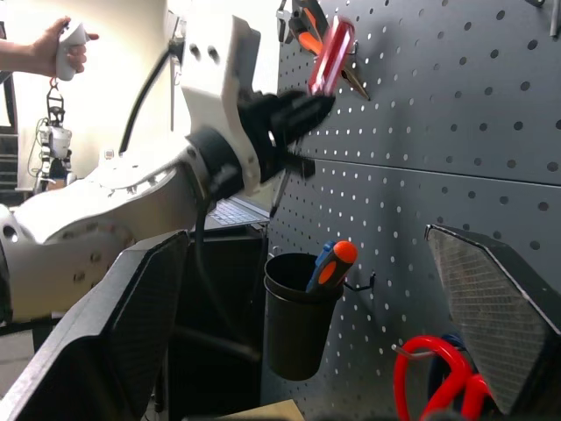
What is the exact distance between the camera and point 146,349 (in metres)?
0.074

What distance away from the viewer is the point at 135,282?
0.072m

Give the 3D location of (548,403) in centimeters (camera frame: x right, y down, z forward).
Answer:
(5.1, 3.6, 6.5)

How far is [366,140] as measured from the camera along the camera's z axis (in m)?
0.369

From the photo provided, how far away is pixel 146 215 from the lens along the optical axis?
190mm

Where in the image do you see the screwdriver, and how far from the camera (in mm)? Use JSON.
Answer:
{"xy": [330, 54], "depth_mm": 270}

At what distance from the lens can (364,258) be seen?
37.4 centimetres

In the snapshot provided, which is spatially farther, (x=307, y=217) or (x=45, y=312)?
(x=307, y=217)

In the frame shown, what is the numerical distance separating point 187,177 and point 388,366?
0.271 metres

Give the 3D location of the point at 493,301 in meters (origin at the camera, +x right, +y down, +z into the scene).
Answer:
(0.047, 0.020, 0.075)

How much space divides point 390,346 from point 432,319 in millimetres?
67

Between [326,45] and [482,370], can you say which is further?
[326,45]

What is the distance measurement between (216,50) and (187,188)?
0.082 meters

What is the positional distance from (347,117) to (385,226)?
139 mm

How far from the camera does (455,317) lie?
0.300 feet

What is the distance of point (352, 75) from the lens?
0.371 meters

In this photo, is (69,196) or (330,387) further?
(330,387)

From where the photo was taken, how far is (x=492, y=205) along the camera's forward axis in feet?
0.781
